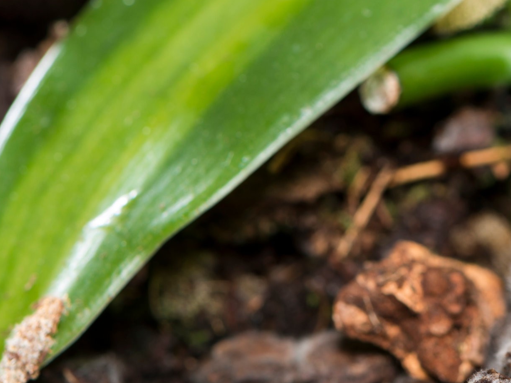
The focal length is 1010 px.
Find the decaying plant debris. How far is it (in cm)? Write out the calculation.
Position in the image: (424, 312)
Edges: (341, 292), (491, 326)
Apparent span = √((491 − 341)² + (326 − 292)²) = 154 px
True span ≈ 2.3 cm
Depth = focal length × true span ÷ apparent span = 1010 × 2.3 ÷ 154 = 15.1 cm
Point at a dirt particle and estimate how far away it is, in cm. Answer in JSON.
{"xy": [28, 347], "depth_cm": 14.2}
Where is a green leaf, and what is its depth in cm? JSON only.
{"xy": [248, 38], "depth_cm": 16.1}
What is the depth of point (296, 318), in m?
0.172
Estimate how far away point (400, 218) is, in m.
0.177
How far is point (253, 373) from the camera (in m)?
0.158
